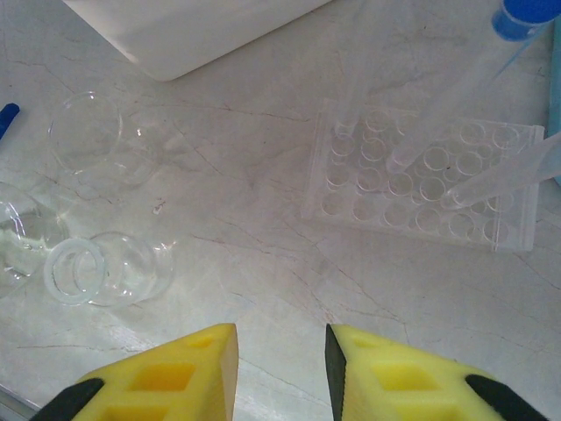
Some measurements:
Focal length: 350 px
Tell me the distance between the camera and the spot at (180, 227). (in inches) Answer in a sentence. Answer: It's about 9.9 in away.
Tell me the distance between the camera and the spot at (497, 363). (in inches) Answer in a sentence. Answer: It's about 8.5 in away.
Tell me the distance between the camera and the spot at (474, 269). (in inches) Answer in a sentence. Answer: It's about 8.9 in away.
Tell me the distance between the camera and the spot at (374, 123). (in inches) Answer in a sentence. Answer: It's about 9.6 in away.
Tell me the distance between the camera and the spot at (168, 97). (in inches) Answer in a sentence. Answer: It's about 10.6 in away.
Tell me the distance between the camera and the spot at (251, 114). (in inches) Answer in a sentence. Answer: It's about 10.2 in away.
What distance separates the spot at (34, 340) from the camera, in inches? Answer in a sentence. Answer: It's roughly 9.9 in from the lens.
how far is it the spot at (168, 97) to the spot at (474, 269)
(in inches) Tell me briefly. Answer: 10.0 in
